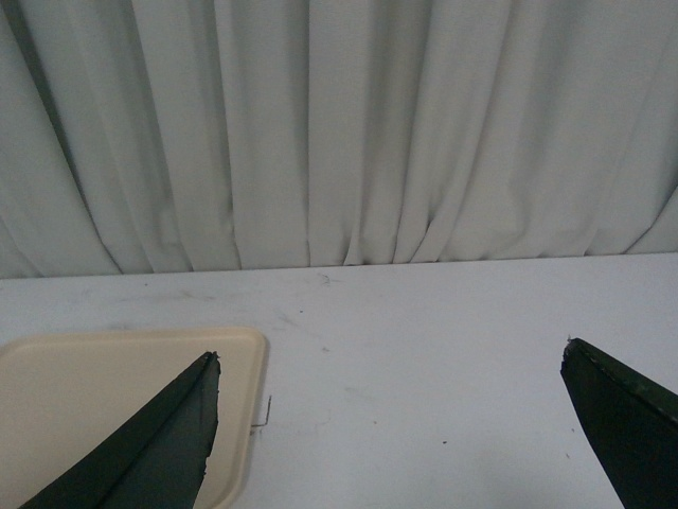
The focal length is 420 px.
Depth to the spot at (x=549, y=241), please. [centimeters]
Its depth is about 63 centimeters.
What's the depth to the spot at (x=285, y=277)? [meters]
I'd say 0.62 meters.
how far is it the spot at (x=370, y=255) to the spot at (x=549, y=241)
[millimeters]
Roughly 270 millimeters.
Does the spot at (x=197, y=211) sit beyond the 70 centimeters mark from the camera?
no
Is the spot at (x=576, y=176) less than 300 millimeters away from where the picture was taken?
no
